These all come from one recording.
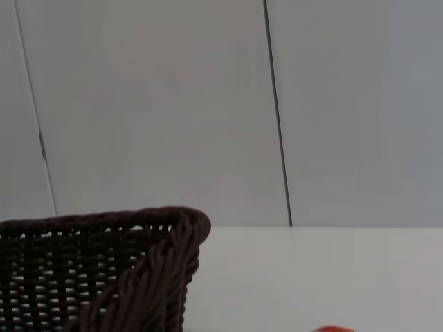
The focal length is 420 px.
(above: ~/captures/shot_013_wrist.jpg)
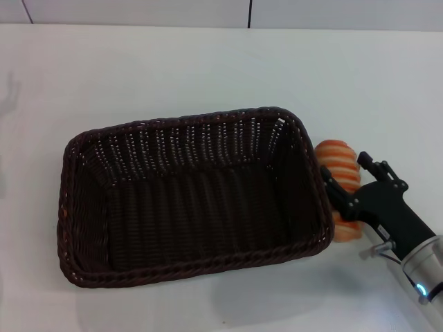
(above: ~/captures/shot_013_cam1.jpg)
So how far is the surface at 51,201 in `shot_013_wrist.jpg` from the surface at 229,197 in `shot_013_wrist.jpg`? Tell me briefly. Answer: Just about 330 mm.
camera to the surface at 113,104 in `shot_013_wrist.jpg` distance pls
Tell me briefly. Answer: Depth: 670 mm.
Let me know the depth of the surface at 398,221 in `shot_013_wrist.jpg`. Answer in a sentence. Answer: The surface at 398,221 in `shot_013_wrist.jpg` sits about 587 mm away.
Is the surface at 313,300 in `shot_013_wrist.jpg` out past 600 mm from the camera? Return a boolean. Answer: False
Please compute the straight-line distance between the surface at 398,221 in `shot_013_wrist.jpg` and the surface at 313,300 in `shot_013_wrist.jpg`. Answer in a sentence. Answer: I get 202 mm.
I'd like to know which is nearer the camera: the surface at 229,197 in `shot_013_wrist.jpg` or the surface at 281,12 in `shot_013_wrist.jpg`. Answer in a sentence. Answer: It looks like the surface at 281,12 in `shot_013_wrist.jpg` is nearer.
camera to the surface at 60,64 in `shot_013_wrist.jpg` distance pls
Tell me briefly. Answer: Around 678 mm.
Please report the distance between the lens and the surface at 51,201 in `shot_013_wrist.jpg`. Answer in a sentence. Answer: The depth is 751 mm.
